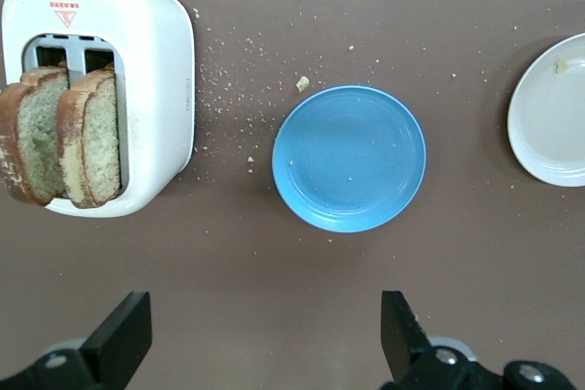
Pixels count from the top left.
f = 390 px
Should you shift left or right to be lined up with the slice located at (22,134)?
Left
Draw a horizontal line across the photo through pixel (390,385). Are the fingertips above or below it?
Above
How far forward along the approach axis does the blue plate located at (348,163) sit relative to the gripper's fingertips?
36.3 centimetres
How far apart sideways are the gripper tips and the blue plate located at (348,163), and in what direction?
Right by 8.4 centimetres
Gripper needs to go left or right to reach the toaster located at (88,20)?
Left
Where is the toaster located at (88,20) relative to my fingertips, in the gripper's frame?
Left by 16.1 centimetres, up by 15.7 centimetres, forward by 17.5 centimetres
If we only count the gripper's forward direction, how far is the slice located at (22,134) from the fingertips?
13.2 centimetres
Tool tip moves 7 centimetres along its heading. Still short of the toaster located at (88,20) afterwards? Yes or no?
Yes
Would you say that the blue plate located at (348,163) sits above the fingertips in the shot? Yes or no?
Yes
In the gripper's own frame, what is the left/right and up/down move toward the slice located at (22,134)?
Left by 19.2 centimetres, up by 6.4 centimetres
